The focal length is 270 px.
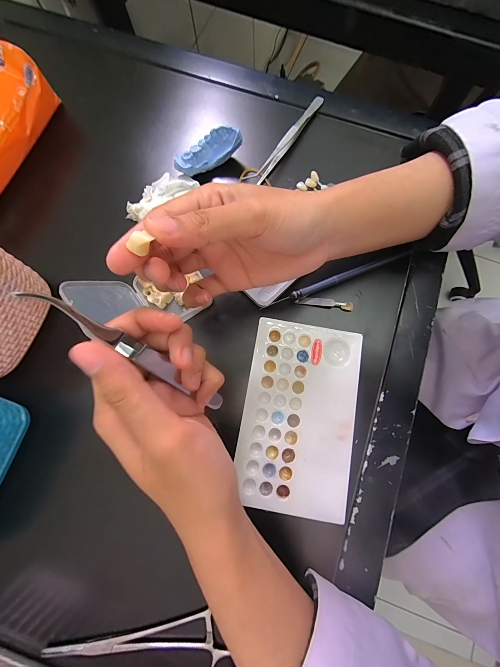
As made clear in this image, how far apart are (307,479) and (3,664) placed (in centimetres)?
23.9

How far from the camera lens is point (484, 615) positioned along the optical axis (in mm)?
293

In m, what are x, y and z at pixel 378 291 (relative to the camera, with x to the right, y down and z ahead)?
(0.127, -0.040, 0.259)

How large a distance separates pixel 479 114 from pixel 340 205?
14.4 cm

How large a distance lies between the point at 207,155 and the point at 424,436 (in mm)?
436

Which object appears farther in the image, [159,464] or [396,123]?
[396,123]

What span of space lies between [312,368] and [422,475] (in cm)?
26.3

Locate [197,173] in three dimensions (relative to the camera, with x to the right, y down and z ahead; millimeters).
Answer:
(-51, -161, 283)

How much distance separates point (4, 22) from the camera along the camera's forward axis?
349mm

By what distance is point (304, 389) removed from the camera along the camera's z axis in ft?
0.75

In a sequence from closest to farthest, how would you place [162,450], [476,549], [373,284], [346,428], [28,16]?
[162,450] → [346,428] → [373,284] → [476,549] → [28,16]

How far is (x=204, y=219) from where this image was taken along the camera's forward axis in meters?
0.14

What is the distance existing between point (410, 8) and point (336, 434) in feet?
1.41

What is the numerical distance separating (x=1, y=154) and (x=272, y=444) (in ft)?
1.18

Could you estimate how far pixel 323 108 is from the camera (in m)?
0.30

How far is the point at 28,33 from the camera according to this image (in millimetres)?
347

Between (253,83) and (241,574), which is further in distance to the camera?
(253,83)

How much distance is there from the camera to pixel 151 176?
0.40m

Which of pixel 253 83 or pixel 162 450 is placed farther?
pixel 253 83

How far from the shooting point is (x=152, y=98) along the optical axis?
347 millimetres

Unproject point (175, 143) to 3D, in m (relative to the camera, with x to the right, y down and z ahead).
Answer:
(-0.097, -0.255, 0.380)

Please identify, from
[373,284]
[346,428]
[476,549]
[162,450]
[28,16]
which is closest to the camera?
[162,450]

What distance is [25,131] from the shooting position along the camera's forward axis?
0.28 metres
